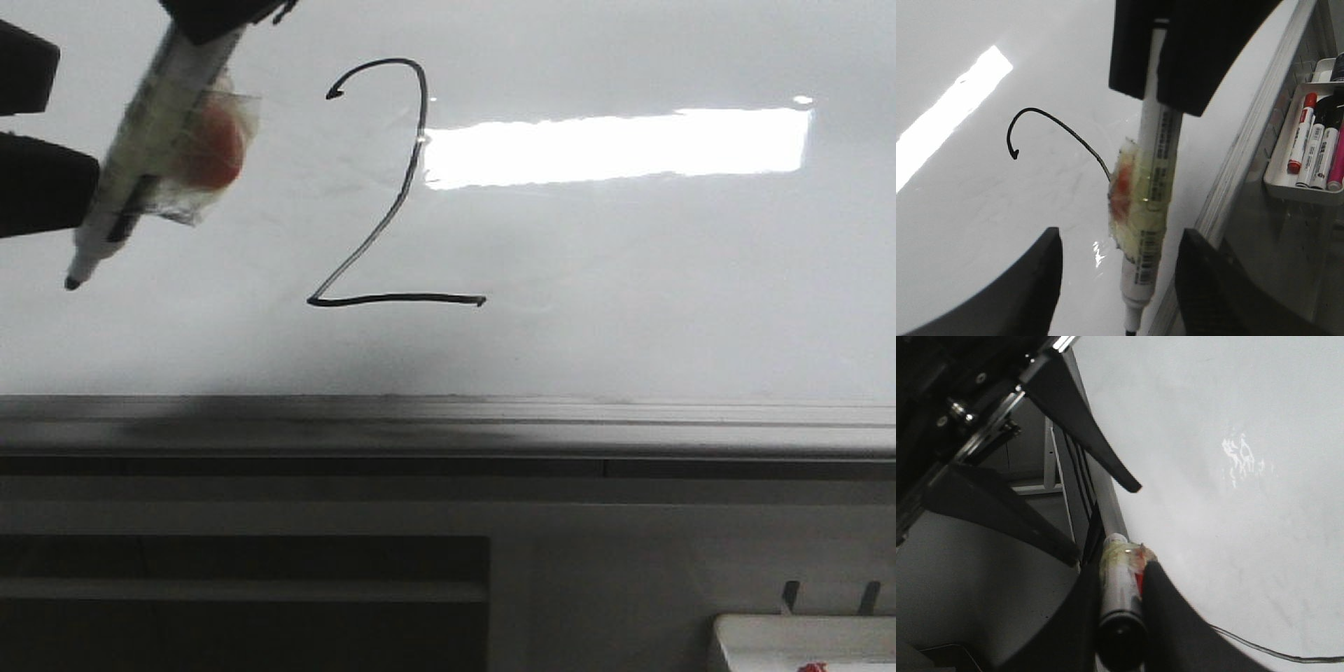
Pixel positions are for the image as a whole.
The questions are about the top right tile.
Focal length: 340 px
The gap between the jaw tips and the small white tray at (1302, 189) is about 36.2 cm.
